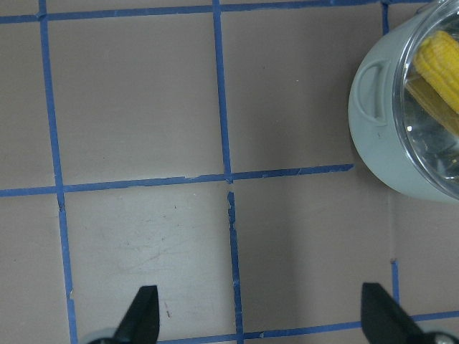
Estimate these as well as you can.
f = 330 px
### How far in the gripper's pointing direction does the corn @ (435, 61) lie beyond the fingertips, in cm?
25.5

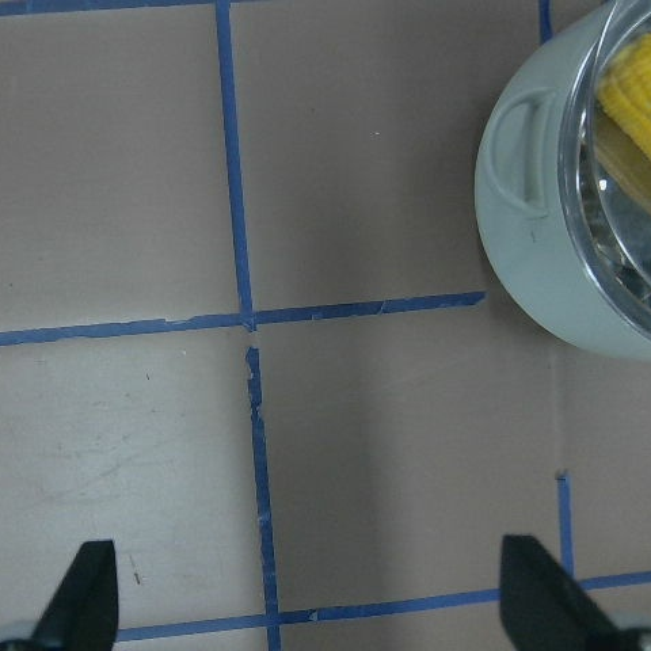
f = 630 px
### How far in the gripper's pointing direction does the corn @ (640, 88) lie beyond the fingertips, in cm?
25.1

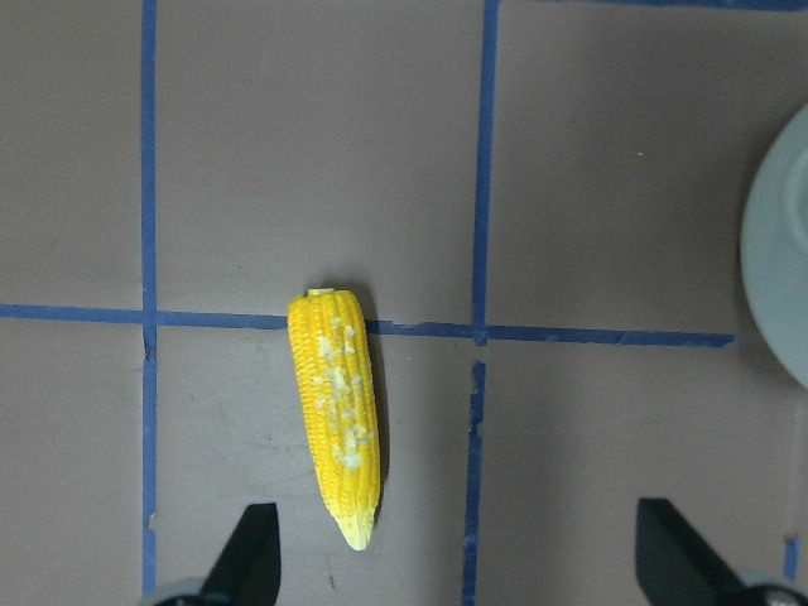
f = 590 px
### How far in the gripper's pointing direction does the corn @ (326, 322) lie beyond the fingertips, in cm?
22.2

